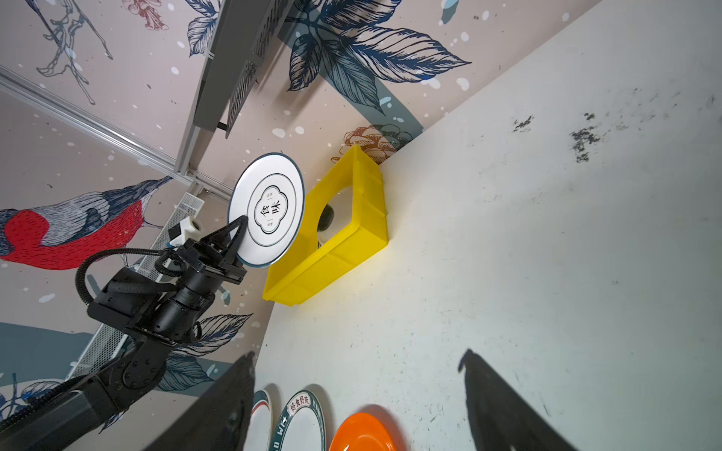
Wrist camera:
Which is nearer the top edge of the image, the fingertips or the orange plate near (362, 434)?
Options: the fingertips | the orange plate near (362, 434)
the fingertips
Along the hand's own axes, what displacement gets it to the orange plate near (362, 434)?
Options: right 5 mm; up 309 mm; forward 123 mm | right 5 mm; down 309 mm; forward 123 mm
right 5 mm; down 309 mm; forward 123 mm
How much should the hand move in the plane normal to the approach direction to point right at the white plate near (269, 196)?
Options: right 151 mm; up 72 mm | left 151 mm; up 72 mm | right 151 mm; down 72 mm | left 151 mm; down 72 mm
left 151 mm; down 72 mm
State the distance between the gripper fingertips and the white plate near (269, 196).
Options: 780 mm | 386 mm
386 mm
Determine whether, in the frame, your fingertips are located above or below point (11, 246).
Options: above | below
below
